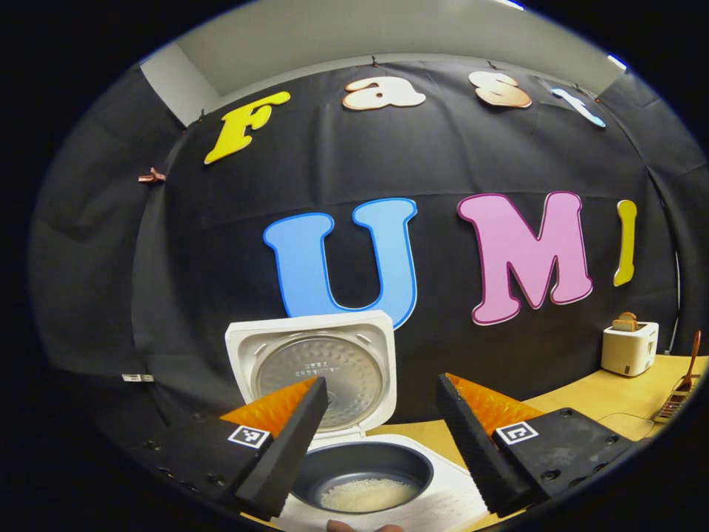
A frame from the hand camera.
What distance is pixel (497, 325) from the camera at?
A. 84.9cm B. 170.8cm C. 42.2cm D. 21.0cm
C
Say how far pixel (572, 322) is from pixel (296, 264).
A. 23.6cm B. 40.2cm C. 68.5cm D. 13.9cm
C
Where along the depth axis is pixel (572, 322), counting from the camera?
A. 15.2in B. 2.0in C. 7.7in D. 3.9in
A
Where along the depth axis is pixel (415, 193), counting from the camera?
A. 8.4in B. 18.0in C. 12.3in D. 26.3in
B
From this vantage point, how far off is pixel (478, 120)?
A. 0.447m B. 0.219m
A
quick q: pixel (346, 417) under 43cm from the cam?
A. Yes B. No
A
